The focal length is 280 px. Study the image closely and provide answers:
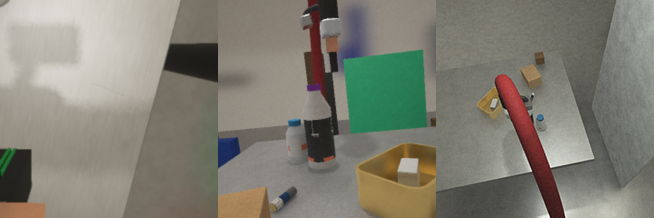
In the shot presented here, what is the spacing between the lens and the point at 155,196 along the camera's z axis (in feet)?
4.101

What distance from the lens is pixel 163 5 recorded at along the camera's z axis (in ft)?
1.054

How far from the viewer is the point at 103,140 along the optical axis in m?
0.344

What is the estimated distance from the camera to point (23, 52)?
0.304 metres

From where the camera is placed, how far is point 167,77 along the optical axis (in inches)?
45.00

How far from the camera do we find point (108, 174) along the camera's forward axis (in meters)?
0.355

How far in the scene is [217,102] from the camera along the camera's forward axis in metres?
1.203

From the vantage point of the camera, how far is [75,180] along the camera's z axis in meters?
0.349

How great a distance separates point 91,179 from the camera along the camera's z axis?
0.352m
